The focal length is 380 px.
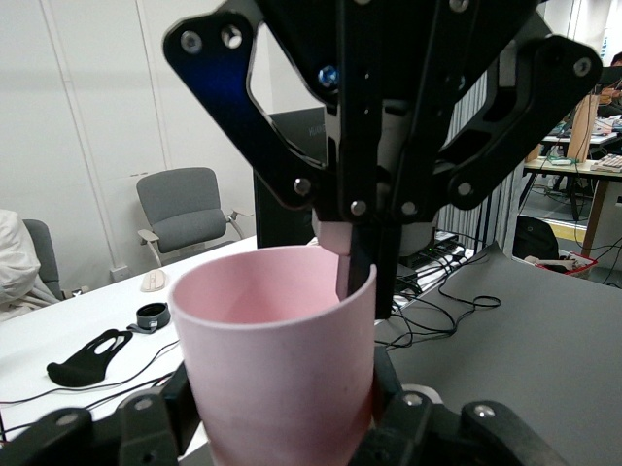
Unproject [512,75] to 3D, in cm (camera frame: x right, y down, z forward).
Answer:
(6.6, -5.4, 12.5)

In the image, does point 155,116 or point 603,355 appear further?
point 155,116

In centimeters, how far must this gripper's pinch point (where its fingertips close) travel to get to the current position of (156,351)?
73.5

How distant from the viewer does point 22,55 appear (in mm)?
1652

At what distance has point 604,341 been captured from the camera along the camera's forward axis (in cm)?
75.0

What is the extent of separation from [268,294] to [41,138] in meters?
2.106

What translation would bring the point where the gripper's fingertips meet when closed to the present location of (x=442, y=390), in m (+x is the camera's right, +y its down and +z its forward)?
(0.233, 0.204, 0.485)

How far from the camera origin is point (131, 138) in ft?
6.678

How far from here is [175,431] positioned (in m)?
0.119

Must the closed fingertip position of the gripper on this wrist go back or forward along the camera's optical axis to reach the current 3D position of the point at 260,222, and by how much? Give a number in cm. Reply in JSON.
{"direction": "forward", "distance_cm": 57.4}

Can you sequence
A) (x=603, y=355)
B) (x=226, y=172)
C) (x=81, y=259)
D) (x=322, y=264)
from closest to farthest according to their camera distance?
(x=322, y=264) → (x=603, y=355) → (x=81, y=259) → (x=226, y=172)

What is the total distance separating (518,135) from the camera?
12.6cm

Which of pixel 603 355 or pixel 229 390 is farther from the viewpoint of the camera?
pixel 603 355

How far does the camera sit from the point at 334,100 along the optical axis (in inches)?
4.58

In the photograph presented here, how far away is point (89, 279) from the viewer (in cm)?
205.6

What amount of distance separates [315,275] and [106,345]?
33.45 inches

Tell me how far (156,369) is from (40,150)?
62.16 inches

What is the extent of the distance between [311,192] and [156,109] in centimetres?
226.1

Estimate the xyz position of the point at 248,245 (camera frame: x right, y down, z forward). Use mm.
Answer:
(-234, 29, 1343)

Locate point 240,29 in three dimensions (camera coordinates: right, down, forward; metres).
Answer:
(-0.020, -0.058, 0.104)

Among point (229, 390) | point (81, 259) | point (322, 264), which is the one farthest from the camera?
point (81, 259)

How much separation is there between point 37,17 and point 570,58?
2215 mm

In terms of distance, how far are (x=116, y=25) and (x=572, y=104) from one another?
2.285m

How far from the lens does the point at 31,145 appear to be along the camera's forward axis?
1.745m

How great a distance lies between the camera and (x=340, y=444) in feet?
0.376

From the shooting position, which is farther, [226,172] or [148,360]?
[226,172]

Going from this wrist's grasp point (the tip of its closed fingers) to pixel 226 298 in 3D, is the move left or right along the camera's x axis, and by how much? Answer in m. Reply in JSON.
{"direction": "left", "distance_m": 0.024}
